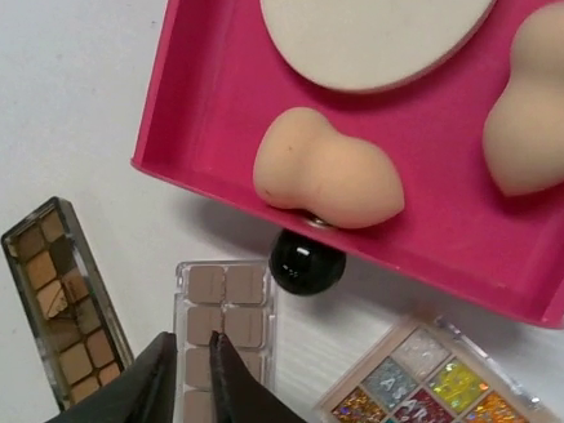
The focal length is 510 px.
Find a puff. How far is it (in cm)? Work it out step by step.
Position in the image: (383, 10)
Edge pixels: (269, 32), (474, 32)
Size in the image = 474 - 269 = 205 px
True size ≈ 7.3 cm
Depth = focal length · true size / size in the image = 510 · 7.3 / 205 = 18.2 cm
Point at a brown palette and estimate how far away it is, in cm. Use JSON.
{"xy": [66, 299], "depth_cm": 29.6}
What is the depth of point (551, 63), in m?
0.140
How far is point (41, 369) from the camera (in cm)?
30.6
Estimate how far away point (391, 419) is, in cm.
21.8
